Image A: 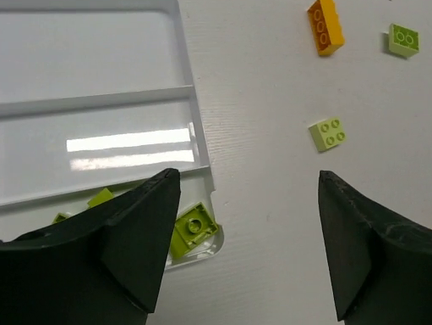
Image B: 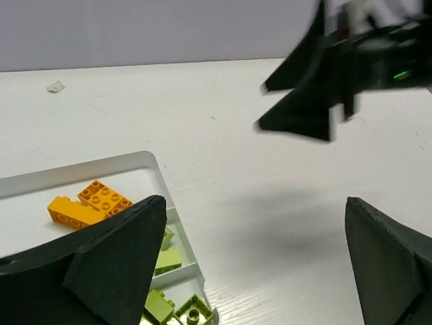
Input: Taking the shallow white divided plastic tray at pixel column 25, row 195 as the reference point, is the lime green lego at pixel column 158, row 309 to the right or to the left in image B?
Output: right
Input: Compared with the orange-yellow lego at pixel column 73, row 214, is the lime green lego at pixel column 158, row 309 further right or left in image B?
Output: right
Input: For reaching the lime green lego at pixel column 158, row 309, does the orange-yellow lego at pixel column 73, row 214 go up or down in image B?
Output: down
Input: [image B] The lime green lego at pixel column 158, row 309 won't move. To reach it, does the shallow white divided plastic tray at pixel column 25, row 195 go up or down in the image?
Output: down
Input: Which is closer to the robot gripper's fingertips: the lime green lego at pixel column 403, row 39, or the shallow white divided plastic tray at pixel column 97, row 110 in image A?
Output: shallow white divided plastic tray
